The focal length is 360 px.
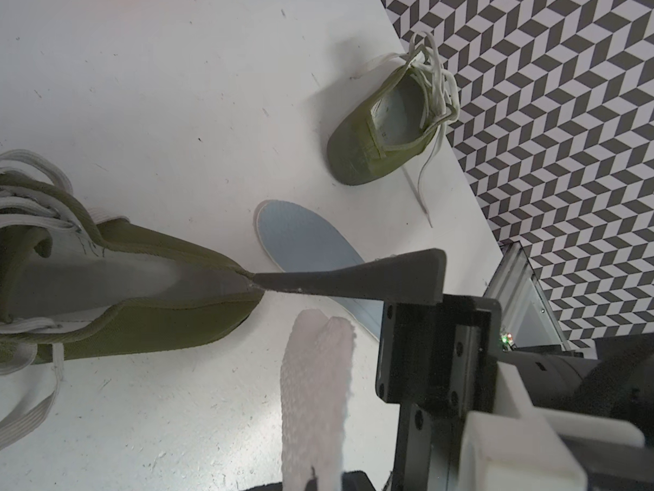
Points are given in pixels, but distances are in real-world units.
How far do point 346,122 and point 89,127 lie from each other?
260 mm

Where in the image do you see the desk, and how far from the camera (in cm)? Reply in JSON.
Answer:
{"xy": [98, 74], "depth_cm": 29.9}

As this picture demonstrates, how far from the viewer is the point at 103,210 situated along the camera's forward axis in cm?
27.2

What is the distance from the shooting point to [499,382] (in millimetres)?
133

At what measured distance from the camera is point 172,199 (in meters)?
0.317

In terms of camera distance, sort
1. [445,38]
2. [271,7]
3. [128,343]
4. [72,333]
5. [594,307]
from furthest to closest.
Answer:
[594,307], [445,38], [271,7], [128,343], [72,333]

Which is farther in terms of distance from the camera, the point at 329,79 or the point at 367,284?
the point at 329,79

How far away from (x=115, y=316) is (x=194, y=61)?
262 millimetres

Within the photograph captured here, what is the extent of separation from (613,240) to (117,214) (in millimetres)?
726

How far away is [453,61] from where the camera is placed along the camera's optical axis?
0.622 m

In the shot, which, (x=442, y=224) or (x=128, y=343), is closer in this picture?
(x=128, y=343)

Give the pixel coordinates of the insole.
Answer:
(316, 383)

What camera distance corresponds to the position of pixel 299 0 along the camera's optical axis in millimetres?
491

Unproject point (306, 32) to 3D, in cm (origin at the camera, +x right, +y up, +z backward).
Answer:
(-2.9, 25.5, -48.5)

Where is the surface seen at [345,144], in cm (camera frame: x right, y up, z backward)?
(2.0, 10.6, -42.6)

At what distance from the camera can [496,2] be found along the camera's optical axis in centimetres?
55.8

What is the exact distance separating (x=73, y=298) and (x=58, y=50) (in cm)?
19.3

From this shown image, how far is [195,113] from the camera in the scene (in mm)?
353

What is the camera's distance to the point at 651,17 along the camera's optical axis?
49.1 cm
